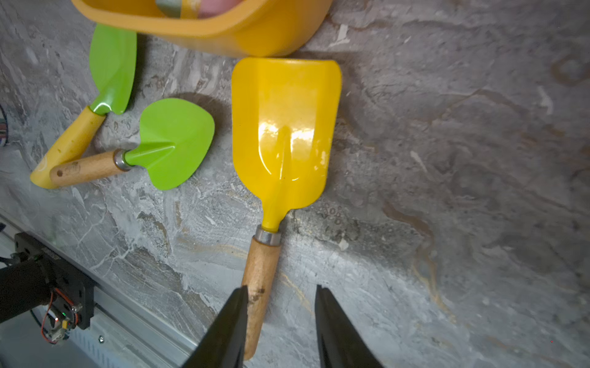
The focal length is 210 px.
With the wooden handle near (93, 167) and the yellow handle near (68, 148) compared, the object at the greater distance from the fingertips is the yellow handle.
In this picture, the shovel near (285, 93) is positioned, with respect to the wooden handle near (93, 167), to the right.
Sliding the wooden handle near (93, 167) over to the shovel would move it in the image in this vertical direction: up.
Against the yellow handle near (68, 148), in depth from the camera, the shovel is closer.
